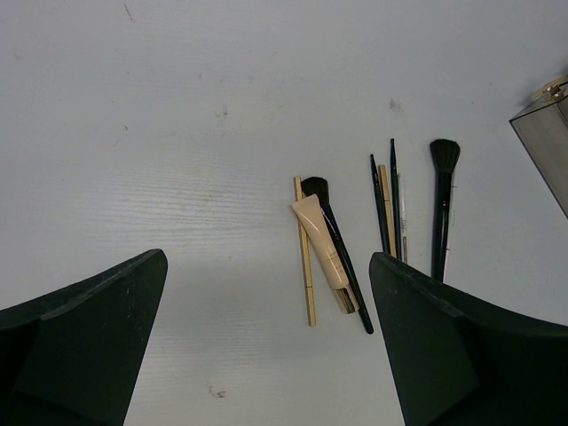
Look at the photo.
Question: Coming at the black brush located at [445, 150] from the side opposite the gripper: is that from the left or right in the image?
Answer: right

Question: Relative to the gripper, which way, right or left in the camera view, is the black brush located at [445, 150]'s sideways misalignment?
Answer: right

